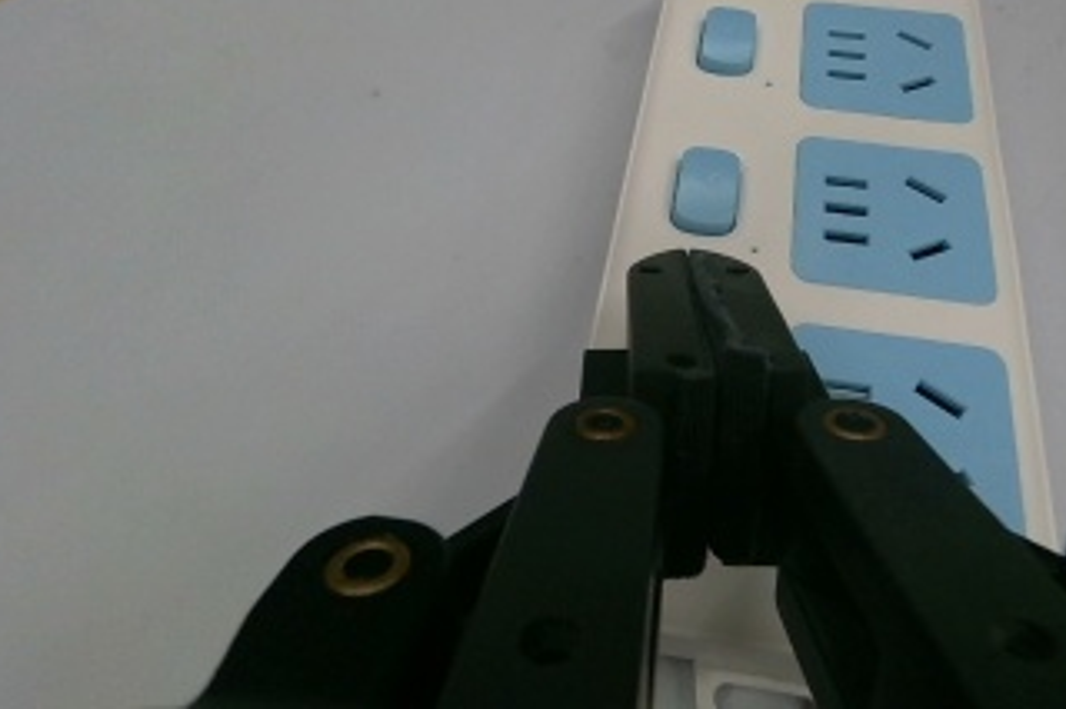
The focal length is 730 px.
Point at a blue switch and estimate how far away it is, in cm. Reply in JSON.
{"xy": [707, 171], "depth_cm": 13.3}
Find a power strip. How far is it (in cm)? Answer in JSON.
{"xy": [814, 168], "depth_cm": 13.7}
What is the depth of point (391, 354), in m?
0.149
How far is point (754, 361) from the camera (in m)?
0.079
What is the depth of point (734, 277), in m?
0.098
